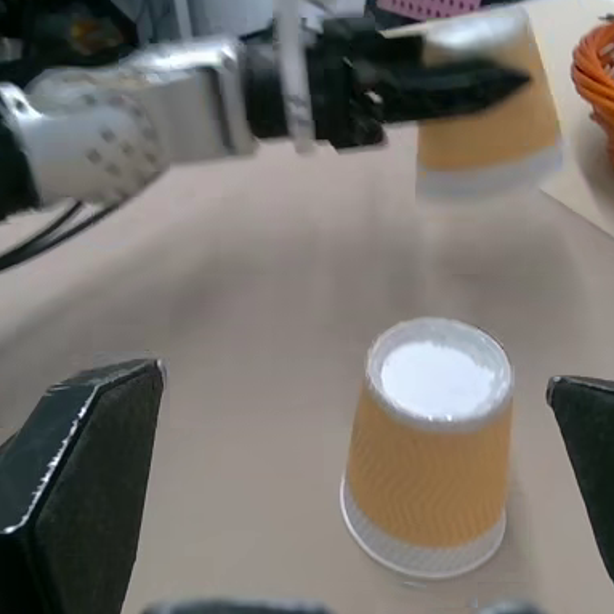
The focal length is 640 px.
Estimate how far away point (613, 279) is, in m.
0.38
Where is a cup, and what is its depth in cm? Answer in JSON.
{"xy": [425, 486], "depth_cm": 22.5}
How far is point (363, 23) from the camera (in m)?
0.30
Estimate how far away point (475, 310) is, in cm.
36.6
